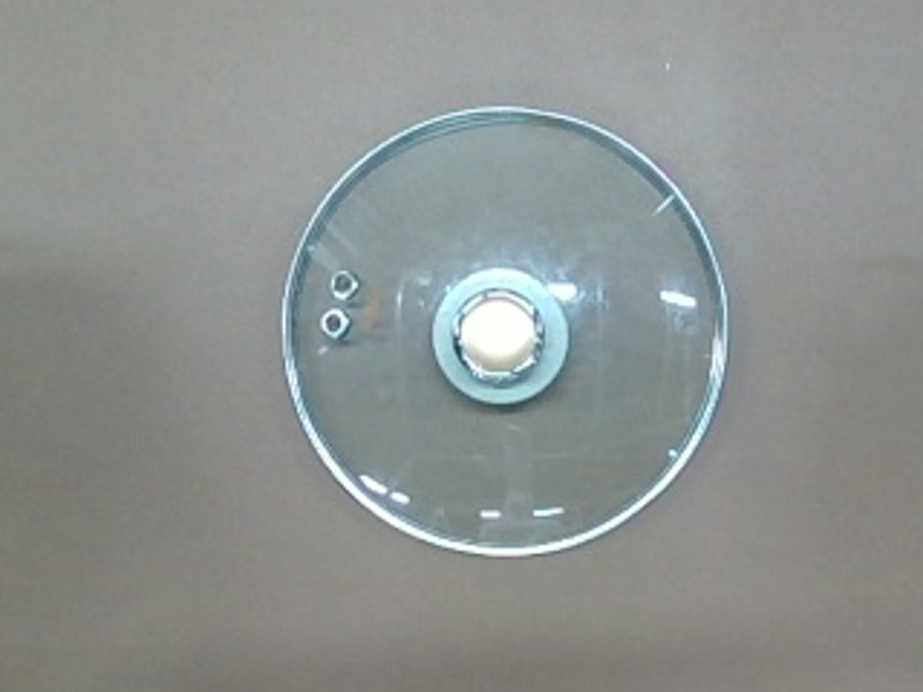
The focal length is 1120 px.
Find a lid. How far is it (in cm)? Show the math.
Pixel: (506, 307)
Edge pixels: (504, 111), (504, 555)
Size in pixels = 555 − 111 = 444 px
True size ≈ 24.0 cm
Depth = focal length × true size / size in pixels = 1120 × 24.0 / 444 = 60.5 cm
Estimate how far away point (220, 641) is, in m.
0.631
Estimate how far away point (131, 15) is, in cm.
59.1
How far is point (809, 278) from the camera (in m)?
0.606
